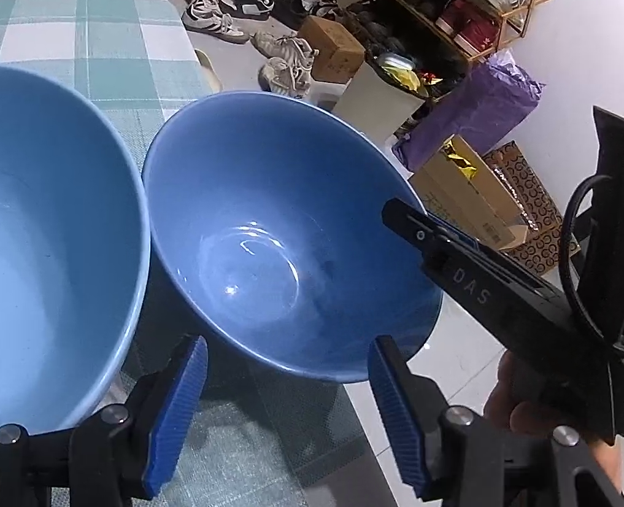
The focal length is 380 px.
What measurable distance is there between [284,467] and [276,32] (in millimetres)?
1942

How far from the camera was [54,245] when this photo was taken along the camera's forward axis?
0.173m

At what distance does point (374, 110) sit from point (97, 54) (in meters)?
1.184

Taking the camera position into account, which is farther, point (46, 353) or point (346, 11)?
point (346, 11)

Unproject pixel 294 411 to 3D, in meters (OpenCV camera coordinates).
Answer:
(-0.011, 0.111, 0.247)

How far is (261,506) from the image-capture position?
0.200 meters

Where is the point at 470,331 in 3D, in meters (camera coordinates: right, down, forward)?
(0.584, 0.287, 1.270)

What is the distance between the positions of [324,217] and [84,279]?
0.558 ft

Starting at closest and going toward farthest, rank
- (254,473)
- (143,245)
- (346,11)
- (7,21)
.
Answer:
(143,245) < (254,473) < (7,21) < (346,11)

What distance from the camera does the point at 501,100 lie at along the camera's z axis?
4.066 ft

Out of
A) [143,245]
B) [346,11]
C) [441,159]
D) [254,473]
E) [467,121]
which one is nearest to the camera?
[143,245]

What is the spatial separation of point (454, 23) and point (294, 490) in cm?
170.6

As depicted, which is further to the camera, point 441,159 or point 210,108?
point 441,159

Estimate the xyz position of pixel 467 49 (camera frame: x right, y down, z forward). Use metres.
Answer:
(0.671, -0.846, 1.318)

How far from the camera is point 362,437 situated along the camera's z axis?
264mm

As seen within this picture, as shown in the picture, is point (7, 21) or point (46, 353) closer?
point (46, 353)

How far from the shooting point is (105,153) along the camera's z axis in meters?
0.147

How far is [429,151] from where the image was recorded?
149.6 cm

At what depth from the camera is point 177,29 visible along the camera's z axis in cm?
40.6

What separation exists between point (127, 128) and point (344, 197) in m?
0.200

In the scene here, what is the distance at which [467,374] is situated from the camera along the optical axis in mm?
1152

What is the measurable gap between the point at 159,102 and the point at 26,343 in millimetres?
262

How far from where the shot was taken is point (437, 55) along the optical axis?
1.547 m
